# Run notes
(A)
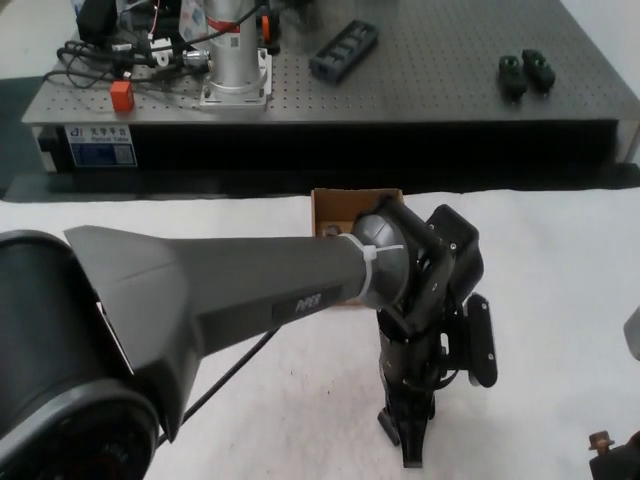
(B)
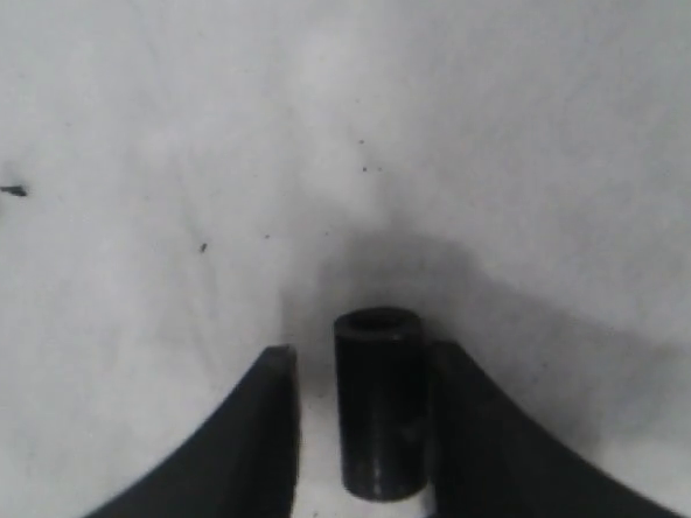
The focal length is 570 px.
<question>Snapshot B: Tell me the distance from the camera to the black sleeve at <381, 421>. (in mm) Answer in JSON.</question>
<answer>{"result_mm": 108}</answer>
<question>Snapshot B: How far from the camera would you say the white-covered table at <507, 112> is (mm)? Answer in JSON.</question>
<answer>{"result_mm": 112}</answer>
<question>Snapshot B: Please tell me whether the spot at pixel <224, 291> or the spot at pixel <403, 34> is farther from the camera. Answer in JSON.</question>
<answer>{"result": "spot at pixel <224, 291>"}</answer>
